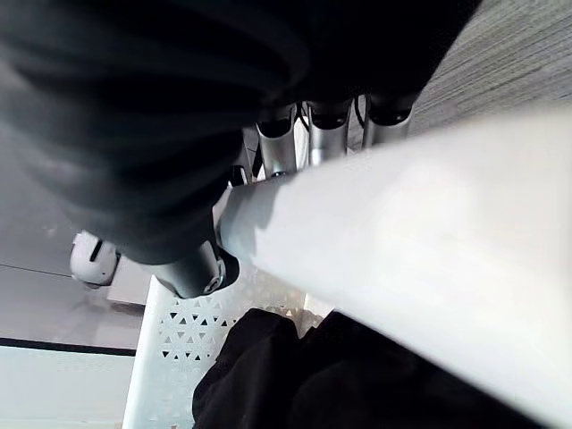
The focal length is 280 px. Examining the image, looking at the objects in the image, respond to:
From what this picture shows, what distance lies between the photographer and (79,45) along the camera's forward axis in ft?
0.13

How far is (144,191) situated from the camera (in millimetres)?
62

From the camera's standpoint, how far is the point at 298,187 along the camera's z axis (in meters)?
0.08

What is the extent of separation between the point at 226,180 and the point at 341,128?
7.5 centimetres

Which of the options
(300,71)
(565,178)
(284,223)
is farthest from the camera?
(284,223)

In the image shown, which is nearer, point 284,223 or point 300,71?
point 300,71

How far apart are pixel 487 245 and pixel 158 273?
0.10m

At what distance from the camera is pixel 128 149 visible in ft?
0.18

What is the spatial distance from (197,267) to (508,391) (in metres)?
0.09

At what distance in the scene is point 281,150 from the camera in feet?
0.47

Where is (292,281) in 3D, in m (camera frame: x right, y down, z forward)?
(0.007, 0.017, 0.091)

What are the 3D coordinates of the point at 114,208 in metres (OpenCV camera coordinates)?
(-0.036, -0.004, 0.064)

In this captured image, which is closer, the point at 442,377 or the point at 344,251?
the point at 344,251

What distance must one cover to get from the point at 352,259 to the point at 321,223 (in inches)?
0.51

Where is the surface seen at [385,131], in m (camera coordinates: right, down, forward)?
(0.048, -0.041, 0.119)

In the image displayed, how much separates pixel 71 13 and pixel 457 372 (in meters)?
0.09

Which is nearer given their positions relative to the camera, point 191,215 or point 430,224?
point 430,224

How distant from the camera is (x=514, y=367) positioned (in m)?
0.04

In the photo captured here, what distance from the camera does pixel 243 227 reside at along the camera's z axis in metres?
0.10

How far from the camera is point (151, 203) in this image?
6.6 centimetres

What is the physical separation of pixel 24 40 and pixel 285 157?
0.382 ft

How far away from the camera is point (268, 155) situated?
147 millimetres

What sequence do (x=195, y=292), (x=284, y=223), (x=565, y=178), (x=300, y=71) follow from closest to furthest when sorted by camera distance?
(x=565, y=178)
(x=300, y=71)
(x=284, y=223)
(x=195, y=292)
